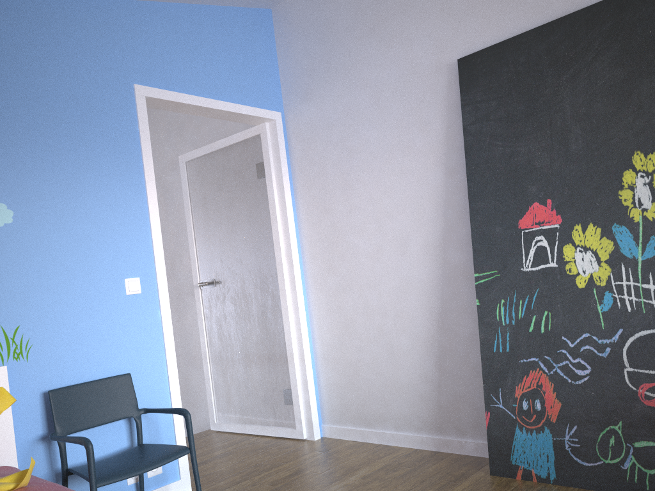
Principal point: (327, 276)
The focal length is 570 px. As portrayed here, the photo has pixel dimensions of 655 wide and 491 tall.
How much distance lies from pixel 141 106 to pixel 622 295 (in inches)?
96.4

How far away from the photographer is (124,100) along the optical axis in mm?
2886

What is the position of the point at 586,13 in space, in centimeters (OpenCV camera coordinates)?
(110, -111, 240)

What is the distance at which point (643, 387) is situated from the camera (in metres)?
2.22

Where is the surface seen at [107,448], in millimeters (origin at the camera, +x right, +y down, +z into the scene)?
(-1025, 802, 2642)

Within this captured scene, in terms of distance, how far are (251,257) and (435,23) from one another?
184 centimetres

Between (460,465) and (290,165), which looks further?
(290,165)

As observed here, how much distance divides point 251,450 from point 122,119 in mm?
2090

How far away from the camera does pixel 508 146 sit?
8.61 feet

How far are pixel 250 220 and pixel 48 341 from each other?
165 centimetres

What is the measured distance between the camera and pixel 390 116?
3154mm

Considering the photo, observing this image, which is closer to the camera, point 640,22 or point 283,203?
point 640,22

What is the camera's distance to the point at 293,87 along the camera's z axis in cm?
364

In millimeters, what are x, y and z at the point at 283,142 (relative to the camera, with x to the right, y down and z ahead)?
(-284, -868, 3673)

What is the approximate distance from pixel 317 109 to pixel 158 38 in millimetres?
996

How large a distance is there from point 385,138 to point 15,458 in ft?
7.77

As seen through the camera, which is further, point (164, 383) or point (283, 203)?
point (283, 203)

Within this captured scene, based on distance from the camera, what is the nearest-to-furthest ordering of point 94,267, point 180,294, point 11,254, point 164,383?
point 11,254, point 94,267, point 164,383, point 180,294

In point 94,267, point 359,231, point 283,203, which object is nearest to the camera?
point 94,267

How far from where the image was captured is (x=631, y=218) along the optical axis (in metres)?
2.26

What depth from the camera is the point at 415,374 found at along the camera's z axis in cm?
316

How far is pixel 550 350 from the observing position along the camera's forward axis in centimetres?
247

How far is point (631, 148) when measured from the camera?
227cm
